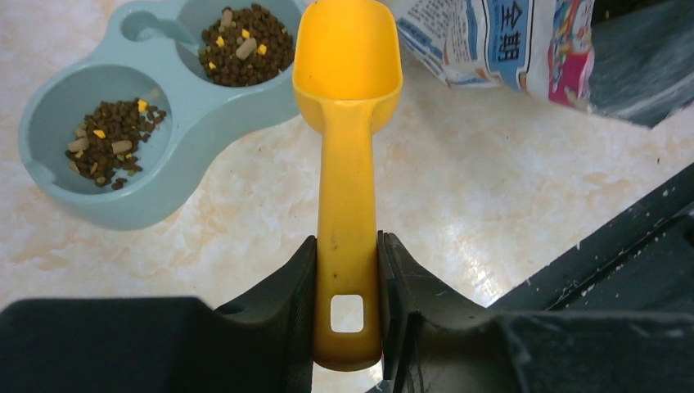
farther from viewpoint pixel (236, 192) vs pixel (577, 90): pixel (236, 192)
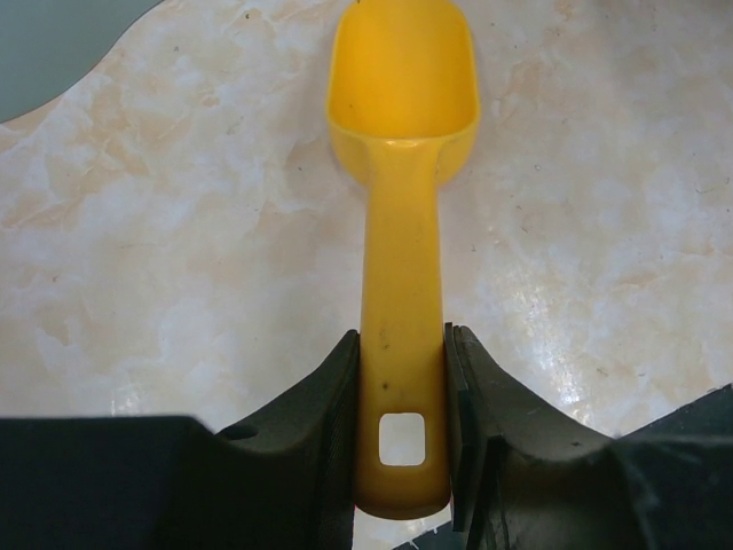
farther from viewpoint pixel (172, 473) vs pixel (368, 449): pixel (368, 449)
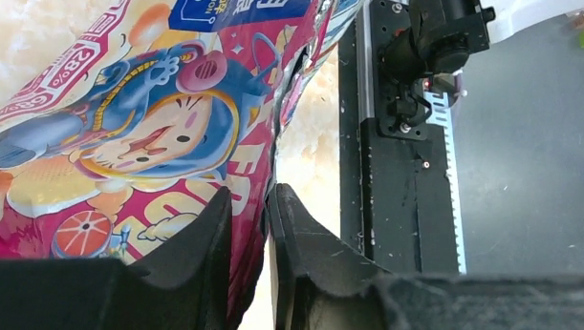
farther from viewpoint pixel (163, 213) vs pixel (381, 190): pixel (381, 190)
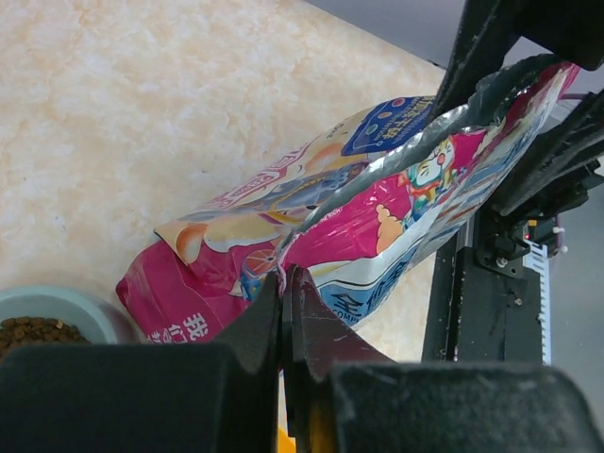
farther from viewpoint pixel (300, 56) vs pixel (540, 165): pixel (300, 56)
